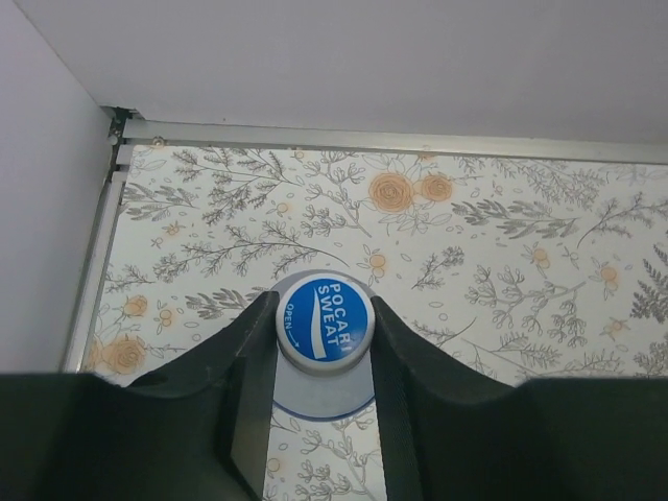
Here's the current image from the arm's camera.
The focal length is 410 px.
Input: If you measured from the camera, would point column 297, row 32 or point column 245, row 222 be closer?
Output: point column 297, row 32
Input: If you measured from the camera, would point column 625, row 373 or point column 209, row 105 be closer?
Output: point column 625, row 373
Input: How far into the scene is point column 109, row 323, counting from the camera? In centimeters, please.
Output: 32.4 centimetres
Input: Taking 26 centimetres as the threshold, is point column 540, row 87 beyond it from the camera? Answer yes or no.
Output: yes
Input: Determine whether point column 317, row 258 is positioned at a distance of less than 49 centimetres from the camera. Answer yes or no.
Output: yes
